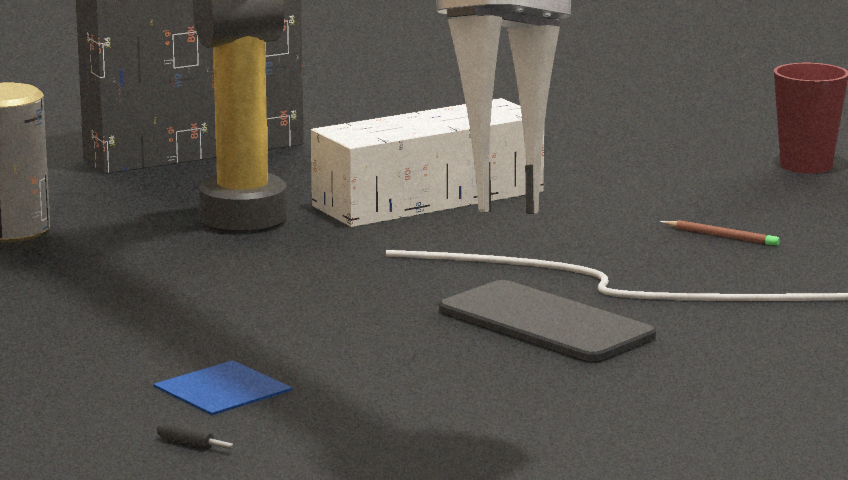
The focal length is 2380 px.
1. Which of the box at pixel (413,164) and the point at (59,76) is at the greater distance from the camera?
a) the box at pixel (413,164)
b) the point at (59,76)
b) the point at (59,76)
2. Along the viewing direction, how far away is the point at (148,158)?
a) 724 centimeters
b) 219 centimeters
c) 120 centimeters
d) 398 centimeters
b) 219 centimeters
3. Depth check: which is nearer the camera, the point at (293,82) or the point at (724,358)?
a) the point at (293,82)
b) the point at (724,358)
b) the point at (724,358)
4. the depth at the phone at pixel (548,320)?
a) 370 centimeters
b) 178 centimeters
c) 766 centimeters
b) 178 centimeters
